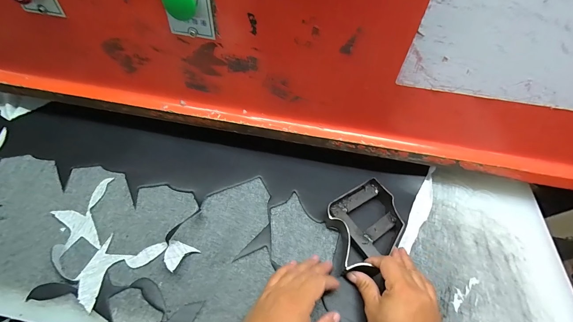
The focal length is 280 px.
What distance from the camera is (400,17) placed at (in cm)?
31.2

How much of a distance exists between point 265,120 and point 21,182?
15.39 inches

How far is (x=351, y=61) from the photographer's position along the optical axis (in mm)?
362

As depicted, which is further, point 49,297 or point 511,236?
point 511,236

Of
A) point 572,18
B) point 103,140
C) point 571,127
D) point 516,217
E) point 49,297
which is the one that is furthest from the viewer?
point 103,140

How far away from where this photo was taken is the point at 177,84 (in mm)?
437

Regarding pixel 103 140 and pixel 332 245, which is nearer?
pixel 332 245

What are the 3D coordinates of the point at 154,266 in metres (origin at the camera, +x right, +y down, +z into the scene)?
(-0.177, 0.142, 0.374)

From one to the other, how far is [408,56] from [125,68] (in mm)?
403

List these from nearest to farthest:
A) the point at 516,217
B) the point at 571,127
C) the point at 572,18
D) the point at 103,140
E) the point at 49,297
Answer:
the point at 572,18
the point at 49,297
the point at 571,127
the point at 516,217
the point at 103,140

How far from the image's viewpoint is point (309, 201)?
0.451 m

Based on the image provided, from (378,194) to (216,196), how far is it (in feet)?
0.852

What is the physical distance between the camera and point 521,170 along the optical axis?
43.4 cm

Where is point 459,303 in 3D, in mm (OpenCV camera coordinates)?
(230, 190, 372)

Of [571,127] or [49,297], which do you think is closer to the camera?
[49,297]

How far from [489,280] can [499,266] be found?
0.105ft

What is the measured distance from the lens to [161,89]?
1.474 feet

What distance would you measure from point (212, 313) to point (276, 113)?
0.294 meters

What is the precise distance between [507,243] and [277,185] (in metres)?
0.370

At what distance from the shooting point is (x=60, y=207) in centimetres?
41.3

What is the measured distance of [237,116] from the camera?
465mm

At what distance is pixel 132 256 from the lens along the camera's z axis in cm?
38.1

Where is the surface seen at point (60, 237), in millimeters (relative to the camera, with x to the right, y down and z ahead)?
(-315, 106, 389)
